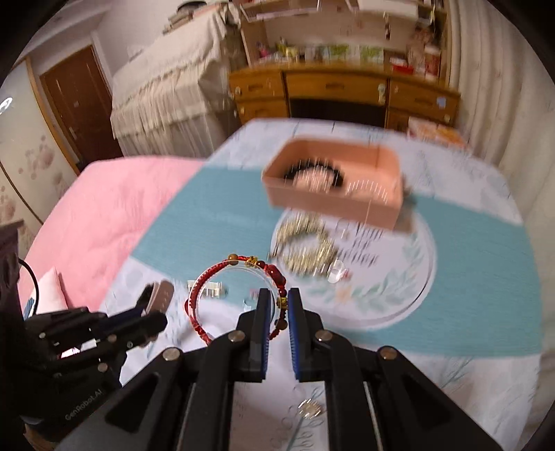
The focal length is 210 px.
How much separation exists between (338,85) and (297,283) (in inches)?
37.71

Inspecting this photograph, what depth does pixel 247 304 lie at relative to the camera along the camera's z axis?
217mm

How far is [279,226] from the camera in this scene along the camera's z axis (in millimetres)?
273

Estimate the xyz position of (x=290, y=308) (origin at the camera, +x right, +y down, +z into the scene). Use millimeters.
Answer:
(6, 34, 102)

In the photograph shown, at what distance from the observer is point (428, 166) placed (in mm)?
303

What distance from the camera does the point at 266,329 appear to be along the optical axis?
8.6cm

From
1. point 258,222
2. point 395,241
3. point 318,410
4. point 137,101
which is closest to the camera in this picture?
point 318,410

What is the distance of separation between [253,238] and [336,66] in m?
0.940

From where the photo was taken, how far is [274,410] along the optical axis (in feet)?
0.483

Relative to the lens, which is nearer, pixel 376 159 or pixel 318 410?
pixel 318 410

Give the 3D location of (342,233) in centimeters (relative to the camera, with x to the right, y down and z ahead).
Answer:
(7.8, -0.7, 25.0)

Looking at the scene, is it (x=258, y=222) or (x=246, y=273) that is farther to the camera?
(x=258, y=222)

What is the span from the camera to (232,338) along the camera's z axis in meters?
0.076

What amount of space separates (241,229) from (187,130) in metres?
1.311

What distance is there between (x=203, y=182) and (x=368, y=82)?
85.2 centimetres

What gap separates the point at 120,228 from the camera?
551 mm

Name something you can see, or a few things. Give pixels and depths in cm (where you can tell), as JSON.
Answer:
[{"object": "gold hair comb", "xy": [305, 243], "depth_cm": 25.0}, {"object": "red cord bracelet", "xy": [205, 291]}, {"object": "pink box", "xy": [333, 180], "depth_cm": 29.5}]

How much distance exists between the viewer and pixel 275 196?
276mm
